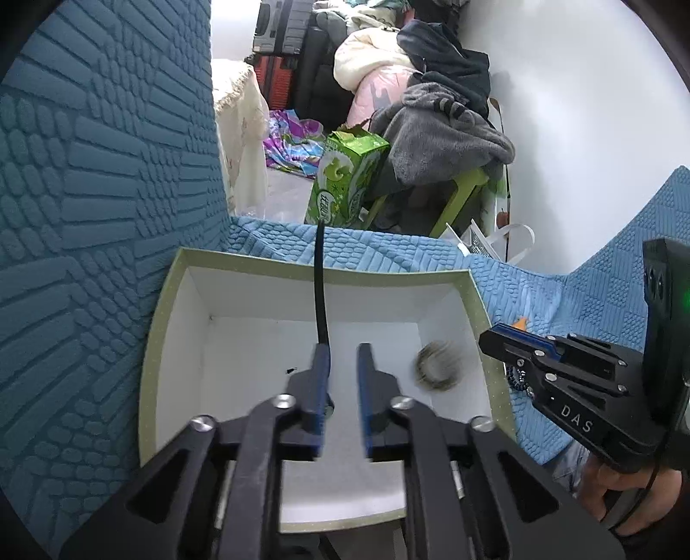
- Quick sanity check: point (452, 430) more than 20 cm out from the camera?
- Nope.
- What's the distance to point (392, 387) from the camera position?
- 8.7 cm.
- The box @ (160, 328) or point (231, 286), which one's closer?
- The box @ (160, 328).
- How far into the scene is point (505, 418), counting from the camera?
- 15.3 cm.
- Camera-to-point (530, 193) range?
- 66.1 cm.
- Point (468, 390) is less than 10 cm from camera, true?
- Nope.
- Camera-to-point (305, 218) range?
- 87.4 cm.
- Estimate, in the real 3D scene, the distance from the box @ (160, 328) to point (530, 193).
- 95.1 cm.
